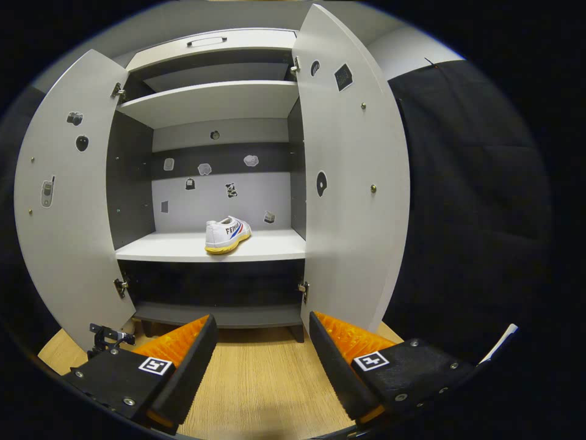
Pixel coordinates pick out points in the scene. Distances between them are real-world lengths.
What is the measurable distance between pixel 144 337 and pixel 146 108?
2.615 ft

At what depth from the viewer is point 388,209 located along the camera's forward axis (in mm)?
159

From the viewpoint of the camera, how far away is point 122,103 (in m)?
0.279

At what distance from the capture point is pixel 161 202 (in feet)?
1.894

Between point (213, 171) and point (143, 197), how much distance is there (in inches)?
10.46

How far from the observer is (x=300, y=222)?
559 mm

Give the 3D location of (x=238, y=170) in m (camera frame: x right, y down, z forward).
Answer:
(-0.182, -0.193, 0.627)

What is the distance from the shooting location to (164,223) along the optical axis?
0.594 m

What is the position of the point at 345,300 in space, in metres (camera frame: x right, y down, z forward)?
(0.073, 0.118, 0.231)

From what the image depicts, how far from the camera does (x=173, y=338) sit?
0.277 ft

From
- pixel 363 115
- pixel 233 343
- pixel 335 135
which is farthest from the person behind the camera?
pixel 233 343

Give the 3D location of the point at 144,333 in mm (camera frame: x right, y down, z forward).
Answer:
(-417, 386, 347)

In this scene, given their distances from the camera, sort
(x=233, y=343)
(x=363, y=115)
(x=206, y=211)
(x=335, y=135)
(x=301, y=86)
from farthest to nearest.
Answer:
1. (x=206, y=211)
2. (x=233, y=343)
3. (x=301, y=86)
4. (x=335, y=135)
5. (x=363, y=115)

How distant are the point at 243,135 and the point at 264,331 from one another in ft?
2.445

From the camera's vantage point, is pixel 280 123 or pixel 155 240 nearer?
pixel 155 240

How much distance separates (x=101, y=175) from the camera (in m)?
0.259

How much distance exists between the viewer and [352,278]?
0.720 feet

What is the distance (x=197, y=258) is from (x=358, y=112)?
1.331 ft

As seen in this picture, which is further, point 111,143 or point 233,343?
point 233,343

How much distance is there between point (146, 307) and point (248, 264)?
1.266ft

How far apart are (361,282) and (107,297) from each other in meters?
0.489

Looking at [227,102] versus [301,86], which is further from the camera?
[227,102]

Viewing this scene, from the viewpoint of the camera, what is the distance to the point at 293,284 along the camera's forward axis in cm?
60.4
